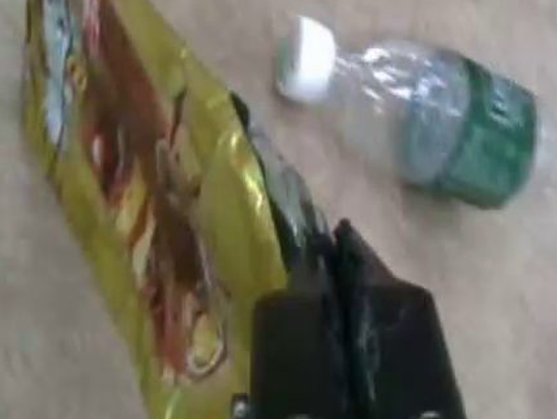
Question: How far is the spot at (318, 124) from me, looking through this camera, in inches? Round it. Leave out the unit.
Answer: 14

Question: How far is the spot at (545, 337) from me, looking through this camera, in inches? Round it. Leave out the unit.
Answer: 17

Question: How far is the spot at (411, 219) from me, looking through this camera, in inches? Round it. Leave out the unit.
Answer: 15

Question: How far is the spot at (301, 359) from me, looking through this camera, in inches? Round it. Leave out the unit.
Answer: 4

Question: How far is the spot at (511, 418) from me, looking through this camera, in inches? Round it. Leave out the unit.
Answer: 15

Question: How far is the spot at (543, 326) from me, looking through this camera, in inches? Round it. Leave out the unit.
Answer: 17

